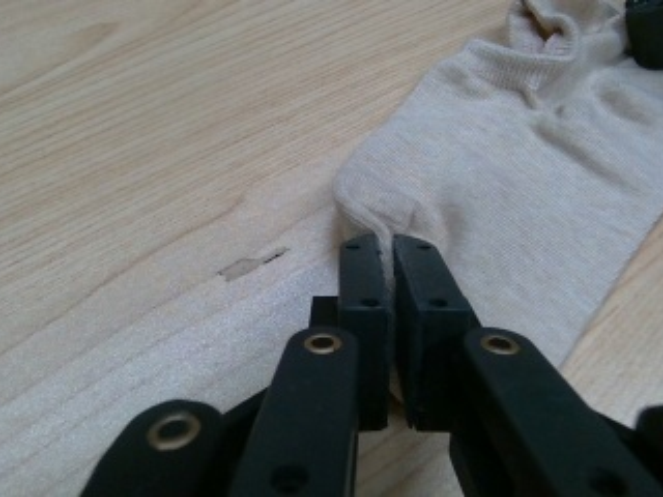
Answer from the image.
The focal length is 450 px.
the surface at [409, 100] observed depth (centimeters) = 14.7
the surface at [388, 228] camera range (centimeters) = 10.4
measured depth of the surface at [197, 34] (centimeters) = 16.4
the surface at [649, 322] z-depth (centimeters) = 11.5
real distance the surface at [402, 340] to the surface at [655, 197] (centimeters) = 10.0
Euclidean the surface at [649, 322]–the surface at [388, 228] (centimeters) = 7.5
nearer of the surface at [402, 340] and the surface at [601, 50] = surface at [402, 340]
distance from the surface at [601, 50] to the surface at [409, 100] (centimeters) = 7.5
